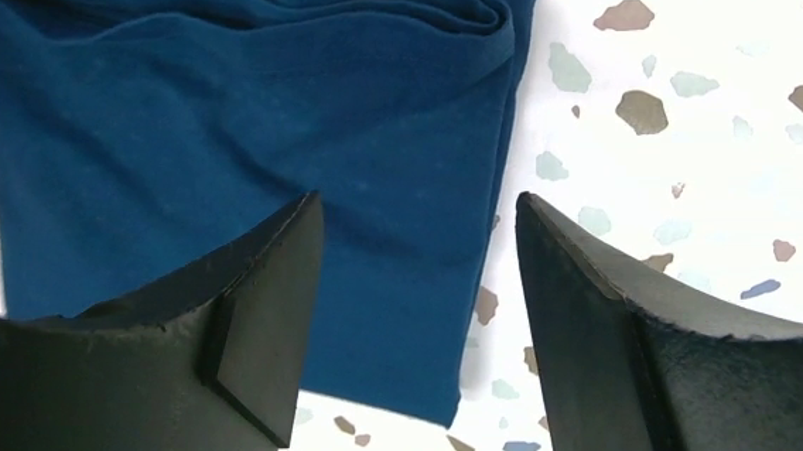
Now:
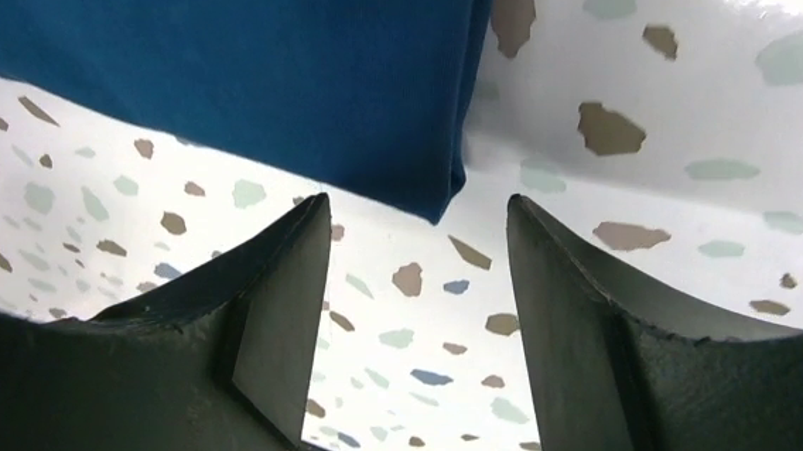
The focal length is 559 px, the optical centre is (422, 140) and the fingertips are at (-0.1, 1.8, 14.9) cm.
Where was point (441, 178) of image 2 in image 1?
[447, 387]
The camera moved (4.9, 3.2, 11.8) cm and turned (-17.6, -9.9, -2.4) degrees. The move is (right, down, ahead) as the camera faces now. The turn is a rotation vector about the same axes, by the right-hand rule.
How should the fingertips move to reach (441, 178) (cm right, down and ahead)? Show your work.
In image 1: (447, 387)
Lens distortion: small
Without the rotation = (447, 387) rotated by (17.6, 9.9, 2.4) degrees = (534, 206)
Shift in x = 534 - 441 = 93 px
Pixels from centre = 534 - 422 = 112 px
Depth = (focal length * move right - pixels from centre * move ahead) / shift = (559 * 4.9 - 112 * 11.8) / 93 = (2739.1 - 1321.6) / 93 = 1417.5 / 93 = 15.2 cm
Right of the camera = (x - centre x) * depth / focal length = (441 - 422) * 15.2 / 559 = 0.5 cm
Down from the camera = (y - centre y) * depth / focal length = (178 - 140) * 15.2 / 559 = 1.0 cm
Offset = (right, down, depth) - fingertips = (0.5, 1.0, 15.2) - (-0.1, 1.8, 14.9) = (0.6, -0.8, 0.3) cm
If I closed now, would that point be between the fingertips? maybe
